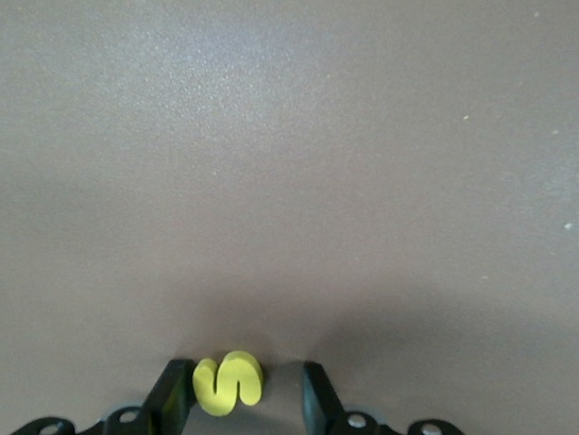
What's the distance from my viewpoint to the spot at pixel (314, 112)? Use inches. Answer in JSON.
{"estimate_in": 5.9}

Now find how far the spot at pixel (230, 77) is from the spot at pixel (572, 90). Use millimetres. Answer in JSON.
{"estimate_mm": 122}

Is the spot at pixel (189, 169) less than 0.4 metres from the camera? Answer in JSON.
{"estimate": true}

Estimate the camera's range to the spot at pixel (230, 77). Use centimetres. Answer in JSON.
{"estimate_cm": 15.1}

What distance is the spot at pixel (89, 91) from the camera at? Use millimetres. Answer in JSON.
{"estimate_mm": 152}

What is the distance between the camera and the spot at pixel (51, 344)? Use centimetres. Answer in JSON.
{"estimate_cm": 15.5}

